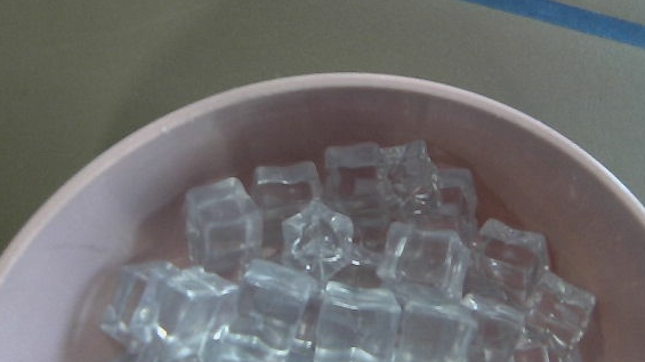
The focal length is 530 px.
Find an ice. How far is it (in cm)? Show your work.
Pixel: (223, 215)
Endpoints: (224, 179), (224, 273)
Size in the image = 273 − 179 = 94 px
Physical size ≈ 3.2 cm
Depth = focal length × physical size ÷ size in the image = 530 × 3.2 ÷ 94 = 18.0 cm
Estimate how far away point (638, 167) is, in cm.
23.9
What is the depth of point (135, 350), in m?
0.17
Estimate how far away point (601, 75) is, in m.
0.24
